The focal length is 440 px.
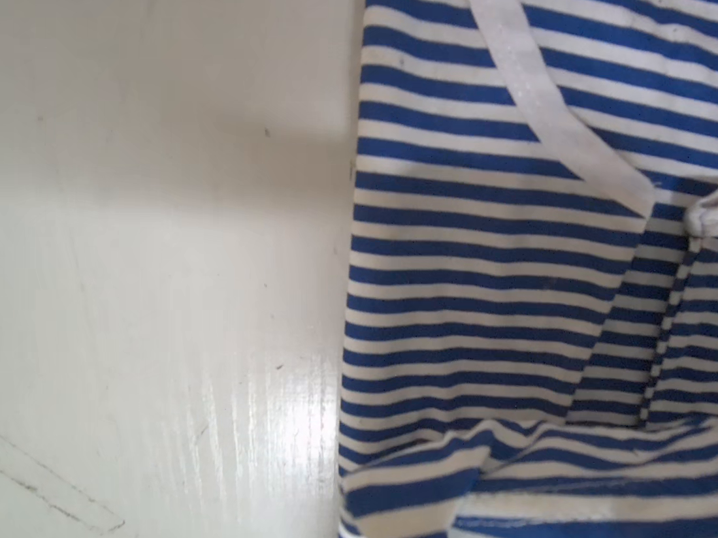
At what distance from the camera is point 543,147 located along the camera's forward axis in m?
0.14

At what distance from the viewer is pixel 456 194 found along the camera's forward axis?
14.8cm

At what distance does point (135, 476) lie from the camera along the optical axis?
0.18 meters

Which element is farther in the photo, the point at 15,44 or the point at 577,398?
the point at 577,398

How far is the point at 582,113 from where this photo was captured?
14.4 centimetres

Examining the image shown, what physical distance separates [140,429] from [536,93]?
180mm

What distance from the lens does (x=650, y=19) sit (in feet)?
0.45

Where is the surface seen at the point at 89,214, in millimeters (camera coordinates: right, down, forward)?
(-85, -15, 154)

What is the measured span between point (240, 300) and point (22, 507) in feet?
0.39

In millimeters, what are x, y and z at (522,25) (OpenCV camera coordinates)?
(52, -71, 138)

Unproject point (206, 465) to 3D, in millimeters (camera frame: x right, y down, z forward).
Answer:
(-59, 73, 176)

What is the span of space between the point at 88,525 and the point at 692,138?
10.51 inches

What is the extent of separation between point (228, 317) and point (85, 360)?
5.2 cm

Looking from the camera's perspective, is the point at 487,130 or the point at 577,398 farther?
the point at 577,398

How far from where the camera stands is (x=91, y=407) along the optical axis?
0.17 metres

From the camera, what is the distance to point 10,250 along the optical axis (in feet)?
0.51

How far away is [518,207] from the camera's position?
5.83 inches

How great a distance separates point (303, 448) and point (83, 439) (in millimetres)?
80

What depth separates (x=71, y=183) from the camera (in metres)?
0.15

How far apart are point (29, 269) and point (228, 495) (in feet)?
0.34
